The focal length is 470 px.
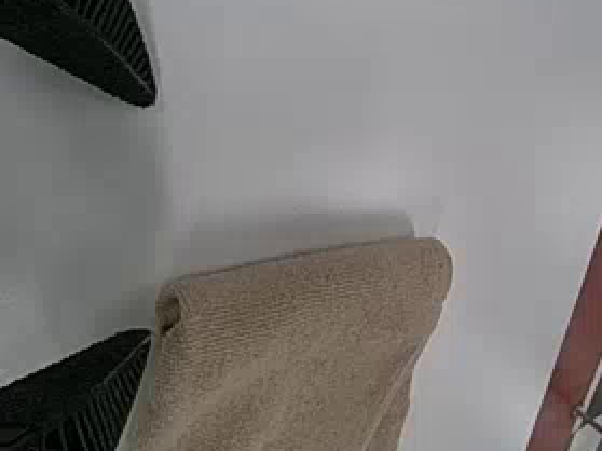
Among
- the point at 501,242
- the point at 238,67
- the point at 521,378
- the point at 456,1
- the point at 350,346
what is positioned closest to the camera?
the point at 238,67

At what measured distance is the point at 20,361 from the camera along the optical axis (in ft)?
0.65

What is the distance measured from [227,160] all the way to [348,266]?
79 mm

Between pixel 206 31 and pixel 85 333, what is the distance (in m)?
0.14

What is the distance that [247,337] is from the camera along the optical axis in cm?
20.6

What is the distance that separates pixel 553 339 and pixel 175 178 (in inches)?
16.27

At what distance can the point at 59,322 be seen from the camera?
0.655 feet

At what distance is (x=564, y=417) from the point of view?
2904 mm

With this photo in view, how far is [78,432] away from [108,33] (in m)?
0.12

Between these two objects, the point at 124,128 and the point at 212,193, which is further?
the point at 212,193

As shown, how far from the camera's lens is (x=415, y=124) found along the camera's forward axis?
242 millimetres

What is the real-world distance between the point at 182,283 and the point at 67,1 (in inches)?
4.57

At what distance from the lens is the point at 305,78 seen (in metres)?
0.20

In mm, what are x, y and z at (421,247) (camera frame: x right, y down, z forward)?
(67, 12, 255)

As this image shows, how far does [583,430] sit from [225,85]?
3.92m

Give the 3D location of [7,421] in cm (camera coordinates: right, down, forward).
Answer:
(-7.8, 5.2, 13.1)

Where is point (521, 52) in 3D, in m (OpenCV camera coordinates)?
(0.127, -0.100, 0.256)

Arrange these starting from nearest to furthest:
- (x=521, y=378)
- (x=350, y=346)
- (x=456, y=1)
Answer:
(x=456, y=1)
(x=350, y=346)
(x=521, y=378)

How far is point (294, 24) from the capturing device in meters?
0.19

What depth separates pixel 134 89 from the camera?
16.4cm

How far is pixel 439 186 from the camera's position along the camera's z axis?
0.892 feet

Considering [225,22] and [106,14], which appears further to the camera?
[225,22]

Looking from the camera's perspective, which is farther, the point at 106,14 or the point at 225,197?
the point at 225,197
